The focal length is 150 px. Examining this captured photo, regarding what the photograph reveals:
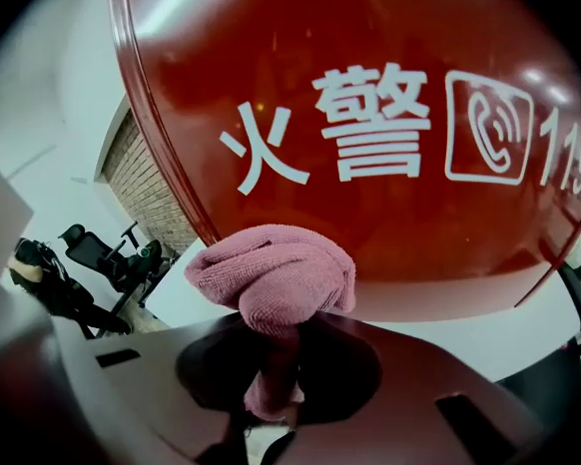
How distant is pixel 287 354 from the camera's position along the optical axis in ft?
0.241

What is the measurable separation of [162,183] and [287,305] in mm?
1178

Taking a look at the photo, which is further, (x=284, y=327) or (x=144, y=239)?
(x=144, y=239)

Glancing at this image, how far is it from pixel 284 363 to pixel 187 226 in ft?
4.022

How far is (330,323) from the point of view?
6.9cm

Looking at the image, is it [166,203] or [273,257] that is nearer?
[273,257]

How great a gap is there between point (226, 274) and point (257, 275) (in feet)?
0.057

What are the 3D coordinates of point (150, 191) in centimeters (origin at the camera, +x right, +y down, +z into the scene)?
(-106.9, -32.3, 87.5)

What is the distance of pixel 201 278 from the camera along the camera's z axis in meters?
0.075

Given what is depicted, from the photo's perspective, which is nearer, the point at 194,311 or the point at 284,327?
the point at 284,327

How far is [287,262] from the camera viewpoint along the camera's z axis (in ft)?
0.262

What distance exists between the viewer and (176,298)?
235 millimetres

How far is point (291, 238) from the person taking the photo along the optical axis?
8.8 centimetres

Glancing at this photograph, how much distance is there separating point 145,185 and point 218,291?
1374 millimetres

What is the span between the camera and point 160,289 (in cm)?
25.4

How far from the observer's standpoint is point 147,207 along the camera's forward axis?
101.4 cm

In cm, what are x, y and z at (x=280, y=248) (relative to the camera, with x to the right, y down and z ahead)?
(-0.6, 0.9, 8.1)
